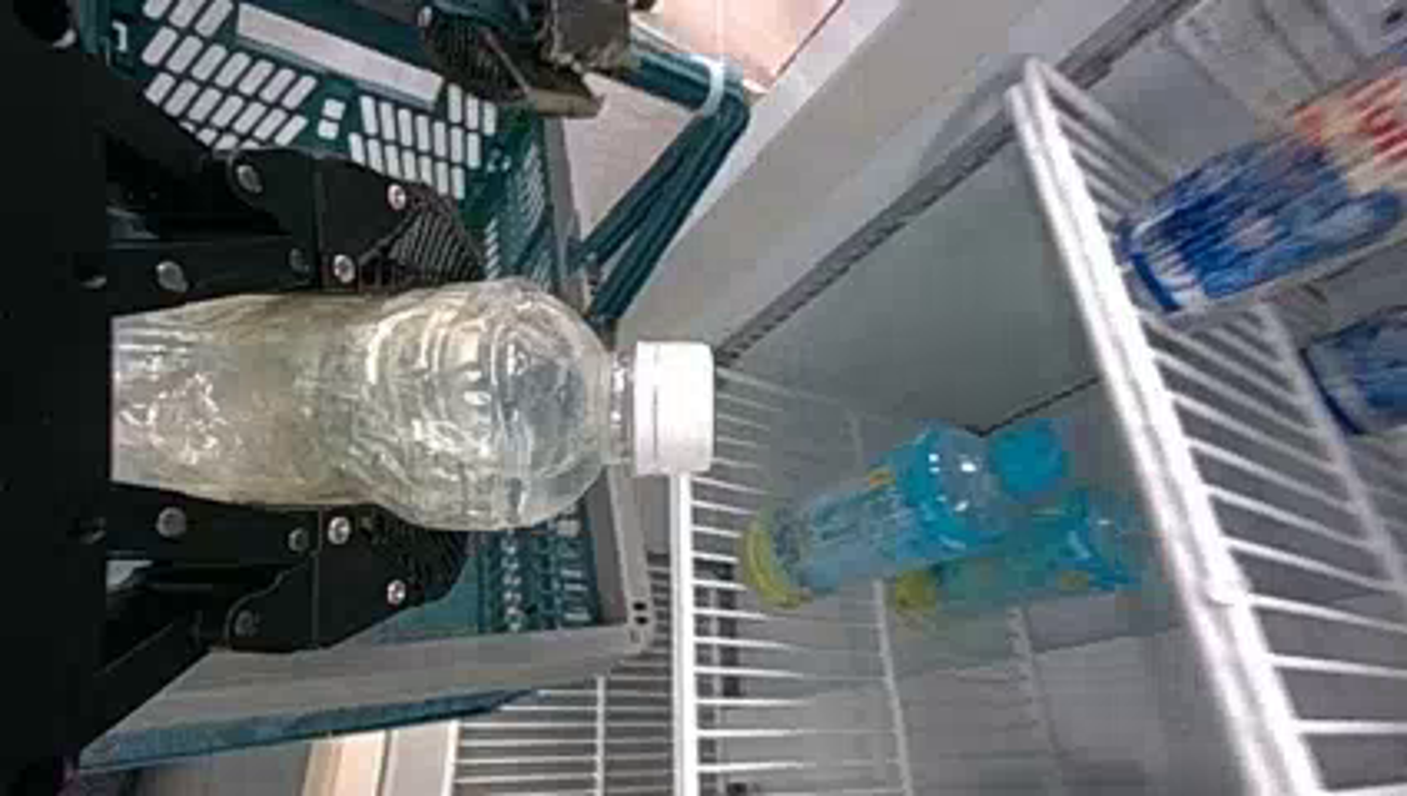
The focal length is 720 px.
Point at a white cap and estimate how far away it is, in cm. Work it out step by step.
Pixel: (671, 366)
Endpoints: (673, 343), (673, 472)
Apparent span = 472 - 343 = 129 px
Real span ≈ 2.8 cm
Distance from the camera = focal length * real span / apparent span = 720 * 2.8 / 129 = 15.6 cm
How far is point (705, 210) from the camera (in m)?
0.390
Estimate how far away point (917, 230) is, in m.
0.404
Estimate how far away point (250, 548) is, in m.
0.115
